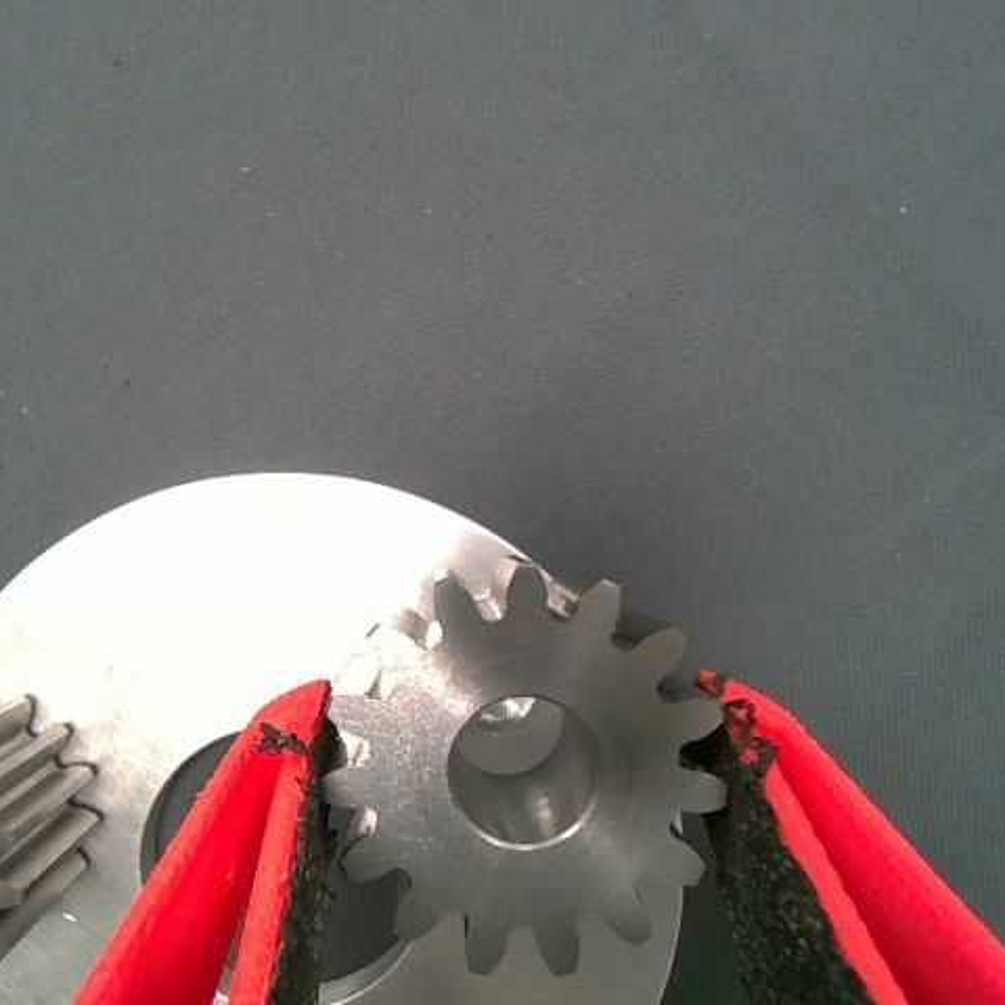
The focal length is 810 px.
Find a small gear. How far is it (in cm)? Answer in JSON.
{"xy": [511, 775], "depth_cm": 9.1}
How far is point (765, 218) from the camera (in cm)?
14.0
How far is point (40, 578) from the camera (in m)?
0.137
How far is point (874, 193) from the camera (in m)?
0.139
